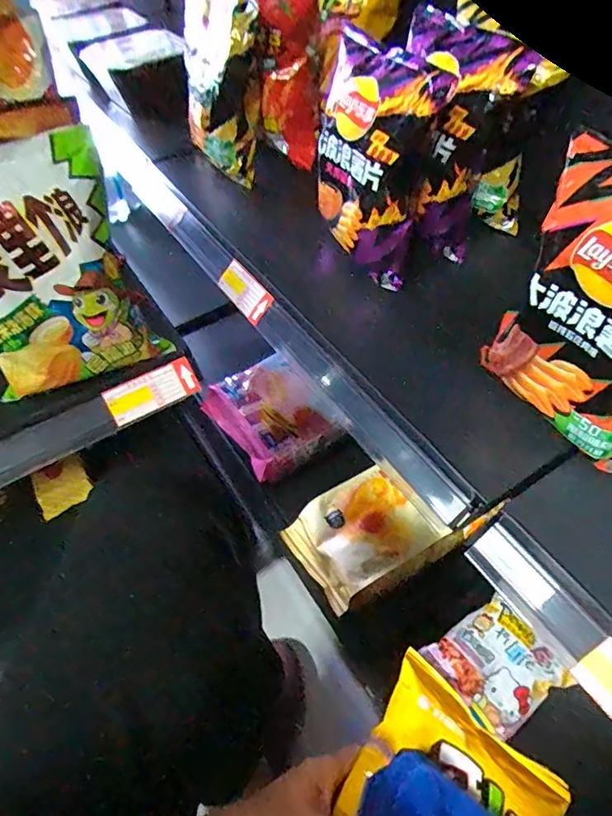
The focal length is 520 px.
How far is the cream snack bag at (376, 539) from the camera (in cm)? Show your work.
Edge pixels: (309, 575), (420, 498)
Real size: about 18.2 cm
Size in pixels = sqrt((420 - 309)^2 + (575 - 498)^2) = 135 px
Distance from the camera = focal length * real size / size in pixels = 520 * 18.2 / 135 = 70.1 cm
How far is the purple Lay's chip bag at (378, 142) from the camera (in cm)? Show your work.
Edge pixels: (401, 47), (346, 252)
Real size: about 22.4 cm
Size in pixels = sqrt((401 - 346)^2 + (252 - 47)^2) = 212 px
Distance from the camera = focal length * real size / size in pixels = 520 * 22.4 / 212 = 54.9 cm
